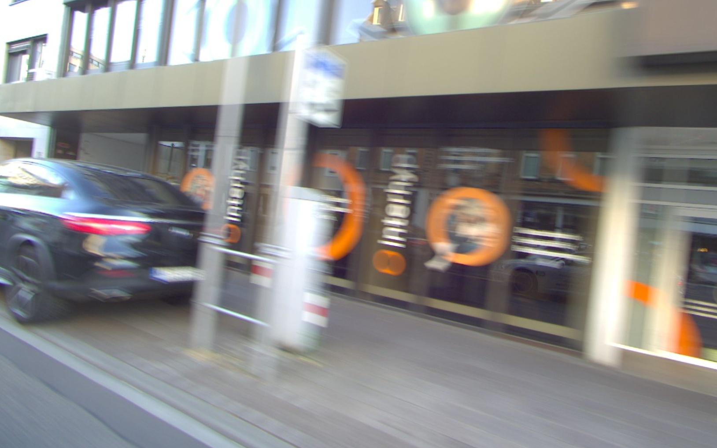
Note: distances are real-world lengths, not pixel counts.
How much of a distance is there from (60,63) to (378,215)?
12.3 meters

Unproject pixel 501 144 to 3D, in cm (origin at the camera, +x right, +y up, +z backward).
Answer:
(233, 124, -692)

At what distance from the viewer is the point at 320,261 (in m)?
4.42

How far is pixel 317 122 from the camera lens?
4.78m

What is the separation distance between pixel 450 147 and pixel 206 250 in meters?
4.12

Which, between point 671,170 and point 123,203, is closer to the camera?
point 123,203

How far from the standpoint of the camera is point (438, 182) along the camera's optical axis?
6.76 meters

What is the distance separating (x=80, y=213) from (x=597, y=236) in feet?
20.5

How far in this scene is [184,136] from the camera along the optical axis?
10306mm

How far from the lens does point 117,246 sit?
441cm

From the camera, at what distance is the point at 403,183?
23.7 feet

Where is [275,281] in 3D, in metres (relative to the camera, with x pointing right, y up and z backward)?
(-1.63, -1.09, -8.63)

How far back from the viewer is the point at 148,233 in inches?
184

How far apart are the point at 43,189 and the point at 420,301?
5021mm

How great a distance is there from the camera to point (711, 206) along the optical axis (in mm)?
5989

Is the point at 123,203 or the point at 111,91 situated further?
the point at 111,91

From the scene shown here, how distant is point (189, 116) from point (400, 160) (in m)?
4.48

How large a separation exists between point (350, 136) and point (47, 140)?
1146cm

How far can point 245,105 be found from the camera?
7108 millimetres

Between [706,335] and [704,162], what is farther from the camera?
[706,335]

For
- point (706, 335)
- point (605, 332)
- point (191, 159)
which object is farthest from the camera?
point (191, 159)

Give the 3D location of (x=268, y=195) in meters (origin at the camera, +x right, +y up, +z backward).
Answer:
(-1.88, 0.58, -9.32)

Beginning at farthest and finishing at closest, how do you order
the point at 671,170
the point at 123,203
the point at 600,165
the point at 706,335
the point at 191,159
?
1. the point at 191,159
2. the point at 706,335
3. the point at 671,170
4. the point at 600,165
5. the point at 123,203
